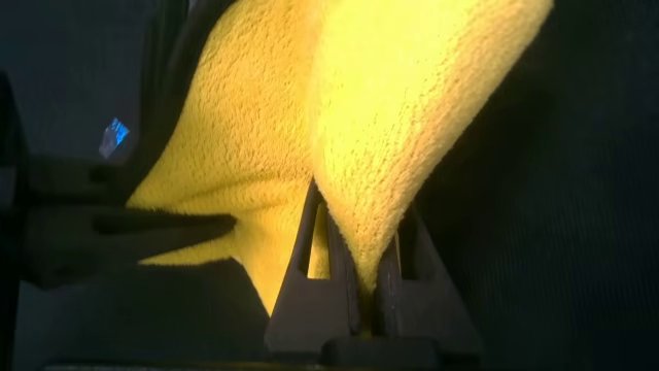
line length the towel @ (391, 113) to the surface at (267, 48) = 60 millimeters.
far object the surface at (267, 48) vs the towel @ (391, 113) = The surface at (267, 48).
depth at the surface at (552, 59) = 136 millimeters.
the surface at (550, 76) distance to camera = 136 millimeters.
